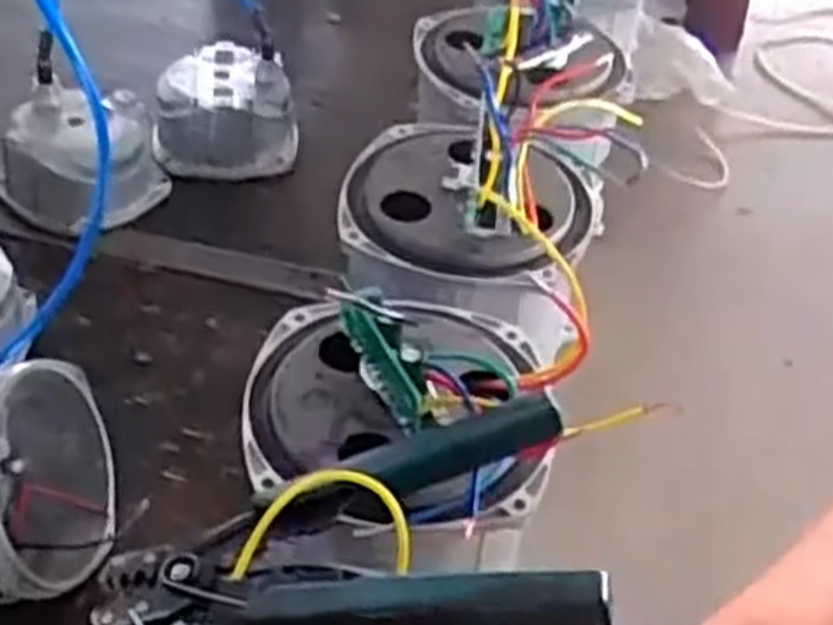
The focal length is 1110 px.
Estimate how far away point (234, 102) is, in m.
0.96
